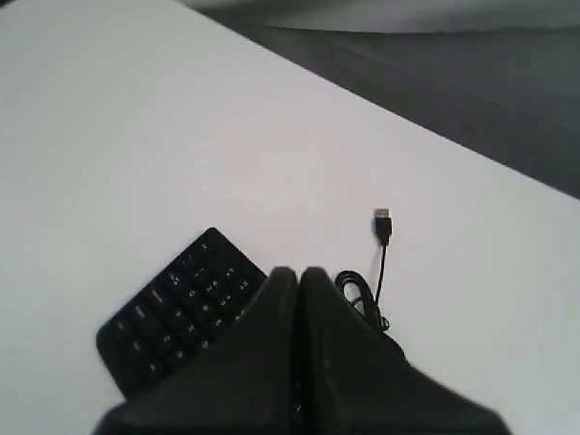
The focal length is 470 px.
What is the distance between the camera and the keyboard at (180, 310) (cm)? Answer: 40.7
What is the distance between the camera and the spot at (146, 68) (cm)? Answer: 61.1
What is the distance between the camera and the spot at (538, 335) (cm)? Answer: 36.6
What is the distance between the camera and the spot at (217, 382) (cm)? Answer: 6.5
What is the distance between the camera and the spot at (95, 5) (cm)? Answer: 70.9
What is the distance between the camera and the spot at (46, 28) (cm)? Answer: 69.7
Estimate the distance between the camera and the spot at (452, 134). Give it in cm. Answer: 76.7
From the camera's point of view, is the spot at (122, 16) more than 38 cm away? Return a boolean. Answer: true
